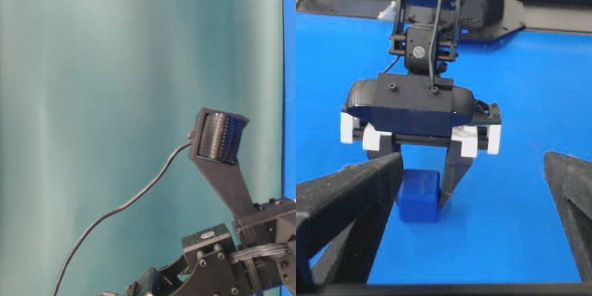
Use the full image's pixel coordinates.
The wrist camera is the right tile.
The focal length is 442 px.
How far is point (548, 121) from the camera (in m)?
0.59
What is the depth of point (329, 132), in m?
0.54
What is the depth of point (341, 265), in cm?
11.9
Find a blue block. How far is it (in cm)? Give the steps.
Pixel: (417, 197)
Edges: (417, 222), (419, 169)
Size in pixels = √((419 − 417)² + (222 − 169)²) = 53 px
True size ≈ 5.3 cm
Depth = focal length × true size / size in pixels = 442 × 5.3 / 53 = 44.2 cm
